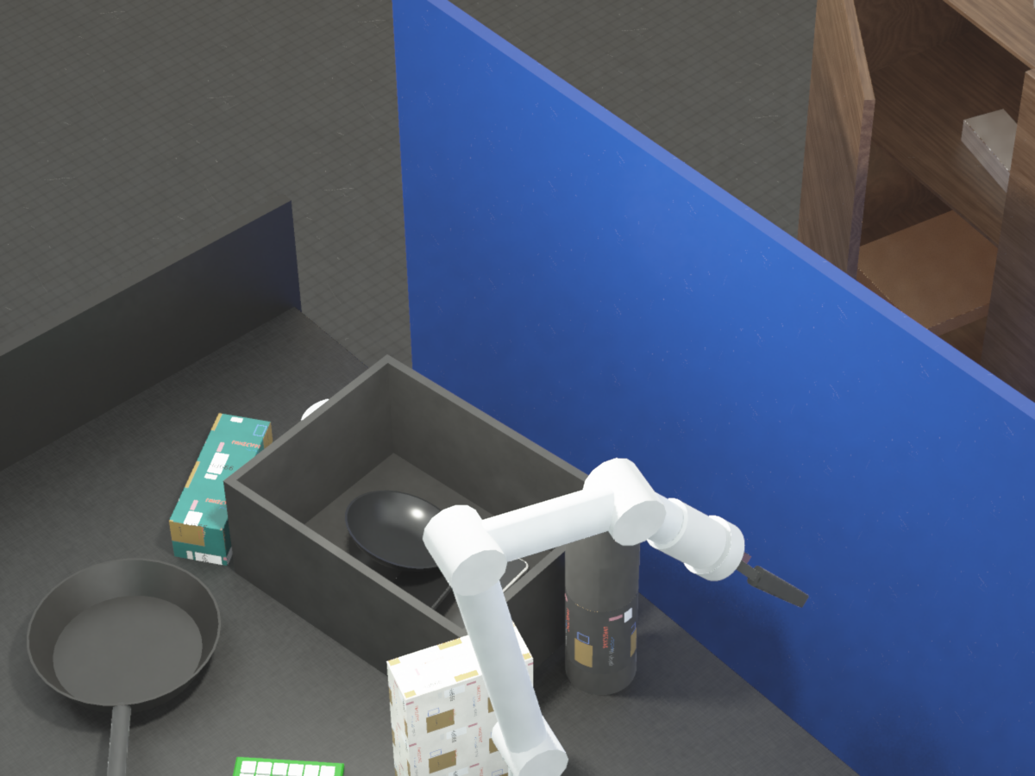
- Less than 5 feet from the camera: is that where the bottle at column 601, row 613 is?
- no
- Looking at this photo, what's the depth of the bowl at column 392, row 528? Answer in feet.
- Depth: 11.0 feet.
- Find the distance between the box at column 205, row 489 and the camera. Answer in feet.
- Maybe 11.0 feet.
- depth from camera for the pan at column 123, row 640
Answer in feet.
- Maybe 10.7 feet.
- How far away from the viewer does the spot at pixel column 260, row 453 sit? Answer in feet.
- 10.7 feet, roughly.
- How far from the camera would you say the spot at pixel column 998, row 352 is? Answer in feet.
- Somewhere near 11.8 feet.
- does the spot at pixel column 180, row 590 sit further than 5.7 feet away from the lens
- yes
